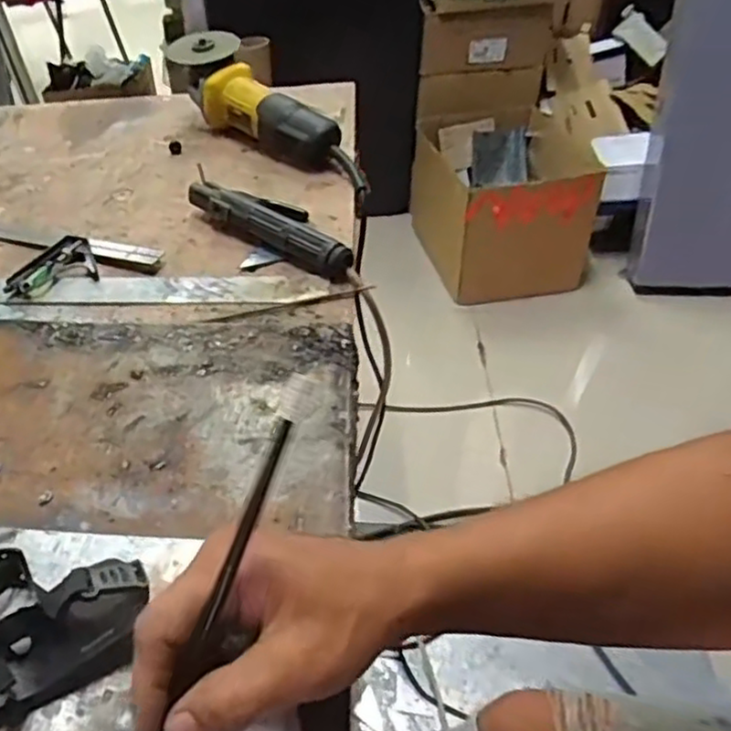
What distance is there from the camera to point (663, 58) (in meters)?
1.944

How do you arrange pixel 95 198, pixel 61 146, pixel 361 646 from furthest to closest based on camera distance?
pixel 61 146
pixel 95 198
pixel 361 646

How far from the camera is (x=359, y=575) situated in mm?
308

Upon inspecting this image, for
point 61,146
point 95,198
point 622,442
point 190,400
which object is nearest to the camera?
point 190,400

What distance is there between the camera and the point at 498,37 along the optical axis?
5.654ft

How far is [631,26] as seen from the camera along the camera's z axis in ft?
6.523

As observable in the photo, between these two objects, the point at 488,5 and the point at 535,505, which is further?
the point at 488,5

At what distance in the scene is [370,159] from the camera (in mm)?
1805

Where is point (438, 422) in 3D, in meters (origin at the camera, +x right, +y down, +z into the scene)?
(0.114, 0.104, 1.363)

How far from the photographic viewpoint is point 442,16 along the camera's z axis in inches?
66.83

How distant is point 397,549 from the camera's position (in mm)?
333

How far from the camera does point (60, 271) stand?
61.6cm

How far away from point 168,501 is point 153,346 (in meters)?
0.146

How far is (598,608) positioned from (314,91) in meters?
0.779

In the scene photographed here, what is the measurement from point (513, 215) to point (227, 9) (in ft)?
2.584

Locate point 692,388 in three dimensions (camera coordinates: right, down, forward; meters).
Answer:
(0.671, 0.046, 1.708)

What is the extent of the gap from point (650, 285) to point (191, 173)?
1278 millimetres

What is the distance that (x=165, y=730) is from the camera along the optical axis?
267mm

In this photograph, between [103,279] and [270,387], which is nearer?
[270,387]

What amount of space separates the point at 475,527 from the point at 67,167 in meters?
0.701

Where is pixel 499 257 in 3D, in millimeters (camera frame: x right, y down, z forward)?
(263, -241, 1603)

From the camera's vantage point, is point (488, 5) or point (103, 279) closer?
point (103, 279)

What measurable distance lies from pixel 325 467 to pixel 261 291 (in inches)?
8.58
